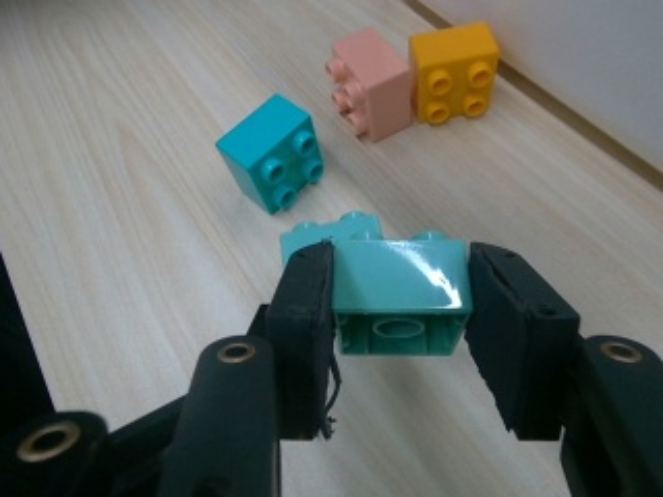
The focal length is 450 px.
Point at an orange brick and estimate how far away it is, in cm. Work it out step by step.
Pixel: (452, 71)
Opposite edges: (451, 27), (461, 114)
Size in the image = √((461 - 451)² + (114 - 27)²) = 88 px
True size ≈ 3.4 cm
Depth = focal length × true size / size in the image = 450 × 3.4 / 88 = 17.4 cm
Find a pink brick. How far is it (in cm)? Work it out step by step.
Pixel: (371, 85)
Opposite edges: (347, 36), (395, 132)
Size in the image = √((395 - 347)² + (132 - 36)²) = 107 px
True size ≈ 4.3 cm
Depth = focal length × true size / size in the image = 450 × 4.3 / 107 = 18.1 cm
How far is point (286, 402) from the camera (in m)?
0.08
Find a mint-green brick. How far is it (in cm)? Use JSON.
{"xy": [398, 280], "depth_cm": 9.7}
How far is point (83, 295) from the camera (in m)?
0.17
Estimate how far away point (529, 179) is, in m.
0.18
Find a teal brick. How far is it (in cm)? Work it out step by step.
Pixel: (272, 154)
Opposite edges: (247, 117), (302, 185)
Size in the image = √((302 - 247)² + (185 - 117)²) = 87 px
True size ≈ 3.3 cm
Depth = focal length × true size / size in the image = 450 × 3.3 / 87 = 17.1 cm
